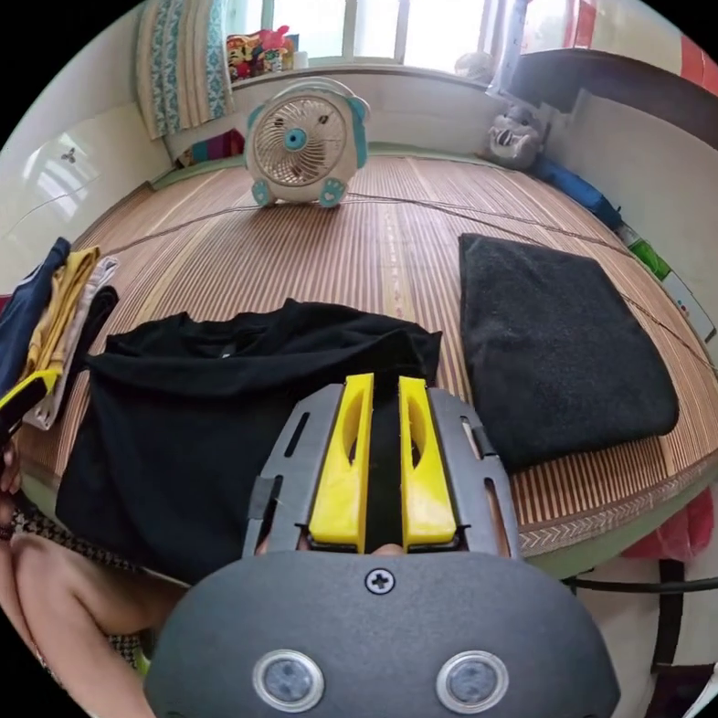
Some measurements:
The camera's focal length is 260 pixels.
Between the point at (373, 162) and the point at (314, 381), which is further from where the shot was taken?
A) the point at (314, 381)
B) the point at (373, 162)
Answer: B)
How long would a straight line from the point at (373, 162) to the point at (562, 248) be?
A) 824mm
B) 385mm
C) 563mm
Answer: A)
I'd like to know which is nearer the camera: the point at (248, 358) or the point at (265, 248).
A) the point at (248, 358)
B) the point at (265, 248)
Answer: A)
How much distance separates the camera from the point at (568, 488)?
A) 130mm
B) 197mm
C) 300mm
D) 85mm
Answer: B)
What is the Euclidean distance between the point at (314, 381) and the point at (237, 449)?
A) 112mm
B) 215mm
Answer: A)
Say the depth of the point at (562, 248).
A) 780mm
B) 491mm
C) 1239mm
D) 1968mm
Answer: B)
